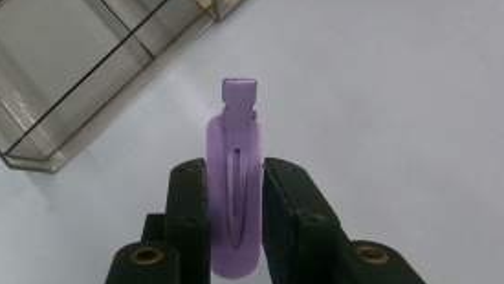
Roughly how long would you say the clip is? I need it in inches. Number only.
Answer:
2.0
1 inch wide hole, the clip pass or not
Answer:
Yes
